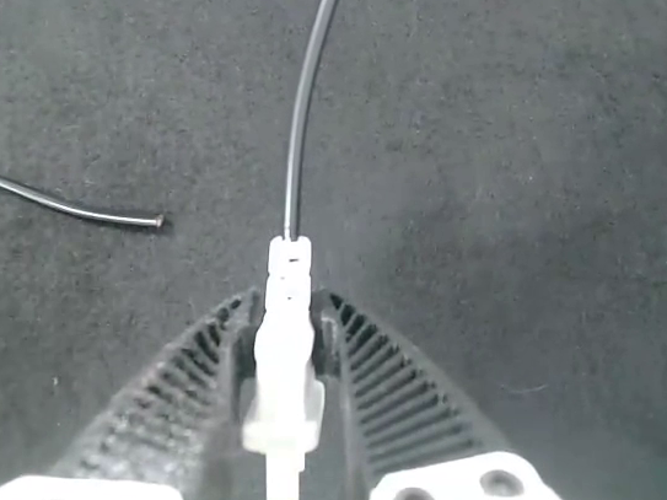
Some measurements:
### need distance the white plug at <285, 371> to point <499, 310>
about 8.6 cm

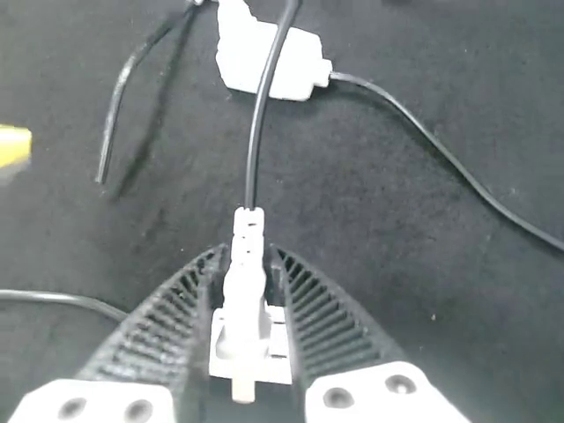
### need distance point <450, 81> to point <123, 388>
about 19.0 cm

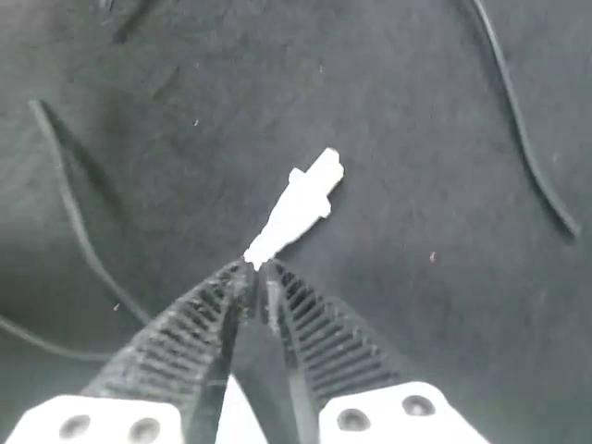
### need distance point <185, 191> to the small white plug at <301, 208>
about 4.8 cm

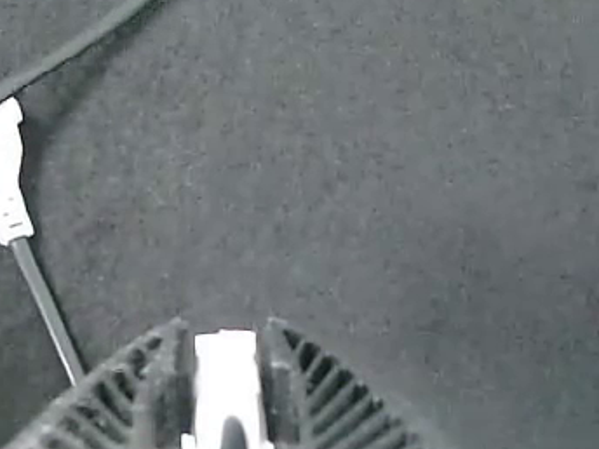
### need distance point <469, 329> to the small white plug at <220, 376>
about 8.7 cm

